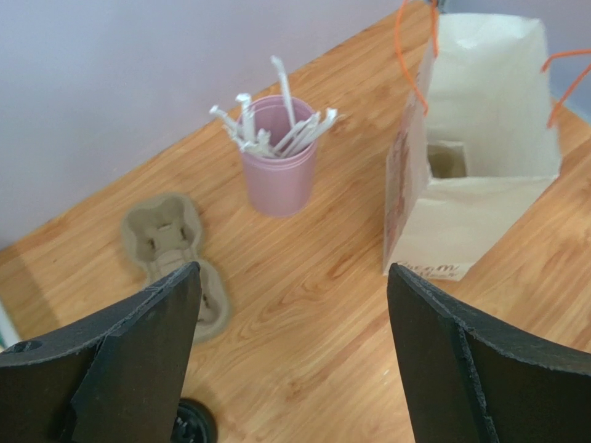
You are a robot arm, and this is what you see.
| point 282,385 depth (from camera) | 52.5 centimeters |
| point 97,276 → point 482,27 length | 60.3 centimeters |
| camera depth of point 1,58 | 40.9 centimeters |
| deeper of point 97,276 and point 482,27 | point 97,276 |
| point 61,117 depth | 50.4 centimeters |
